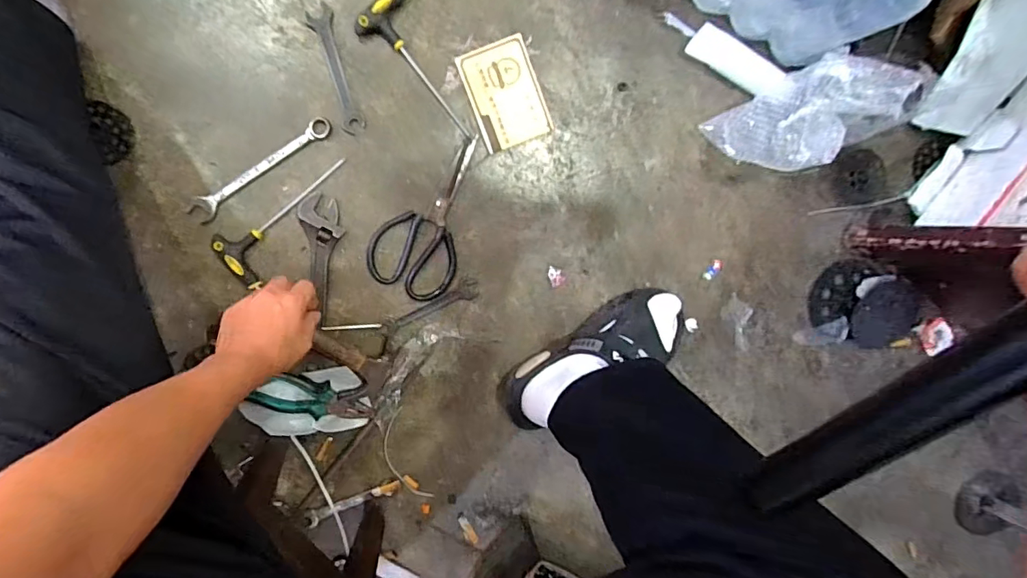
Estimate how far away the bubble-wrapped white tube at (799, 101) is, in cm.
62.2
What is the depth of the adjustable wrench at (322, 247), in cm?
66.1
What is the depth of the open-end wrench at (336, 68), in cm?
63.4
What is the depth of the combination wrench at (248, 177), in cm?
64.5
